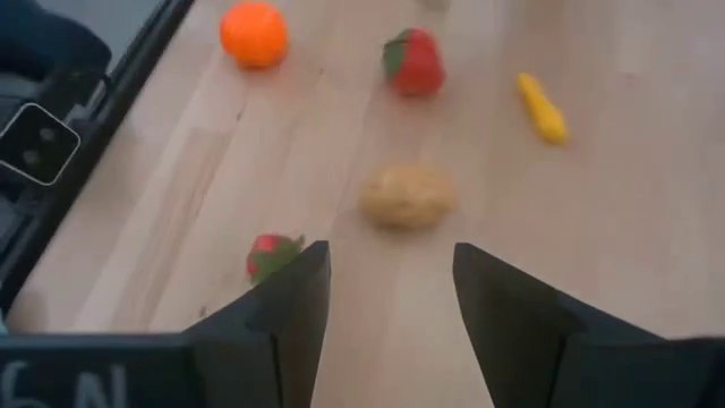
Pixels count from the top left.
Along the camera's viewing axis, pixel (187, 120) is 287 mm out.
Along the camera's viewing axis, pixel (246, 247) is 241 mm out.
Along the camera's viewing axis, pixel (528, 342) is 69 mm out.
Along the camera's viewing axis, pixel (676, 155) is 255 mm out.
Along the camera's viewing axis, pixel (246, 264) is 235 mm out.
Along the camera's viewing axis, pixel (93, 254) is 242 mm out.
